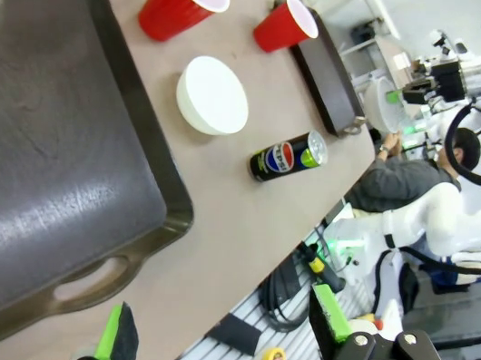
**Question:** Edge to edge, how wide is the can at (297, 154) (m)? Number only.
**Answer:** 0.045

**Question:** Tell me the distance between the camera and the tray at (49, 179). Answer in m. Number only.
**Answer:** 0.301

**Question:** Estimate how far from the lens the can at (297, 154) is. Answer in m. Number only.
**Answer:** 0.438

